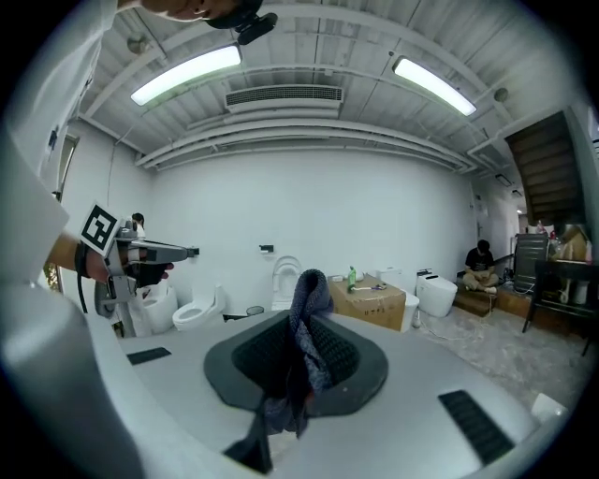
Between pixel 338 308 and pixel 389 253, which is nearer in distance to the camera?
pixel 338 308

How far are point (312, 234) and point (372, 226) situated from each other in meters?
0.868

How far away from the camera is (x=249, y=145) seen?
1.807 meters

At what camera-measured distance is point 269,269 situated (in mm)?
1853

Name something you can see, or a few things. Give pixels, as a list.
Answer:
- person (480, 266)

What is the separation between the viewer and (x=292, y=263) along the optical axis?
161.2cm

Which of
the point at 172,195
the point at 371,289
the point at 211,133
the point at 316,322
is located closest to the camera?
the point at 316,322

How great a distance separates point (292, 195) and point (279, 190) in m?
0.192

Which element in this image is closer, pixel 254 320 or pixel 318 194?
pixel 254 320

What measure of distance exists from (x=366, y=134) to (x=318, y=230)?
148.1cm

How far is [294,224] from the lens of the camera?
73.18 inches

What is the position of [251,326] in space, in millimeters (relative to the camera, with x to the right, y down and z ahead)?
(-30, 52, 76)

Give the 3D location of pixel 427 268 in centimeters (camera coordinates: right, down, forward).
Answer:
(214.8, 46.2, 190.4)

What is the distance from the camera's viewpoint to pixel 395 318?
3.424ft

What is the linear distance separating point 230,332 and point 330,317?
6.3cm

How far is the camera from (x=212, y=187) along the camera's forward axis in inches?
72.37

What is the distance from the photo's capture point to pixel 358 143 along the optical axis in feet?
5.970

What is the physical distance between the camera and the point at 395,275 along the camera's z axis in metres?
1.694
